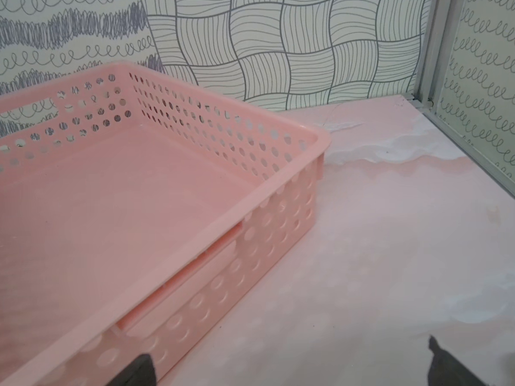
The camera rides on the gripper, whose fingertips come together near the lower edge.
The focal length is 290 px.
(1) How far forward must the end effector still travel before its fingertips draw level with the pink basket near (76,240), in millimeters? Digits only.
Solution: 154
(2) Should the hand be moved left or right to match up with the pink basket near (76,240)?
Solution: left
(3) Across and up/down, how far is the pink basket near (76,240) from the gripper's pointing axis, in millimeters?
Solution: left 192, down 53
